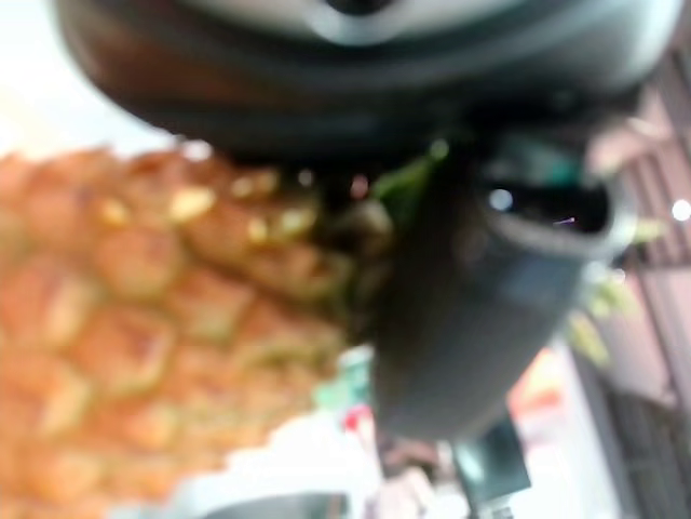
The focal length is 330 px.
<question>Estimate how far from the lens point 377,164 is.</question>
<answer>7.0 centimeters</answer>
<question>Find the real distance, not the image one, between point 365,164 and point 252,376.</question>
<answer>5.5 centimeters</answer>
<question>From the camera, how far is point 192,361?</question>
<answer>7.0 centimeters</answer>
<question>distance point 439,360 and point 309,263</question>
<answer>3.6 centimeters</answer>
<question>Distance of point 377,164 relative to point 381,366?</question>
<answer>4.6 centimeters</answer>
